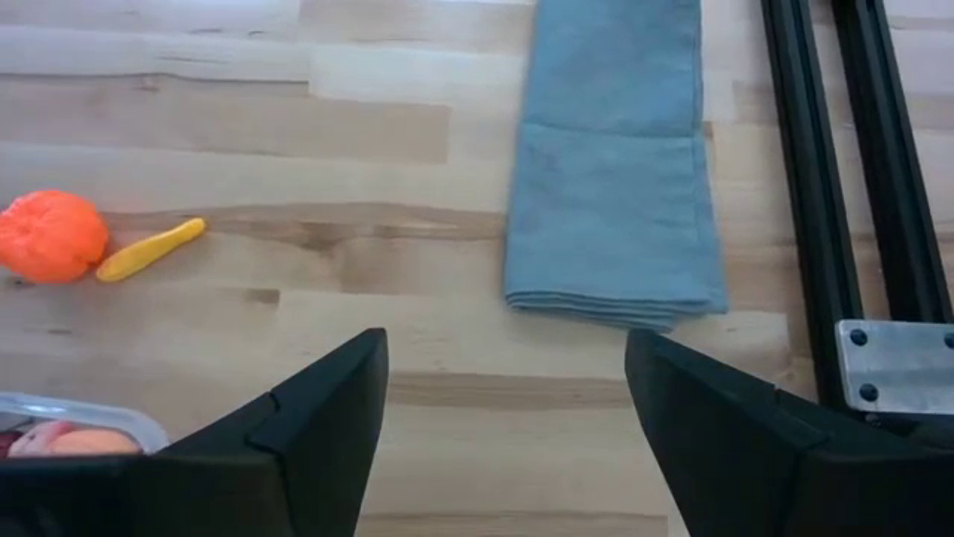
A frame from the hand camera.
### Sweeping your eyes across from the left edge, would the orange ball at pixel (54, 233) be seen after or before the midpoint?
before

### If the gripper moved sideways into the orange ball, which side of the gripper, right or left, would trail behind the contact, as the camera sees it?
right

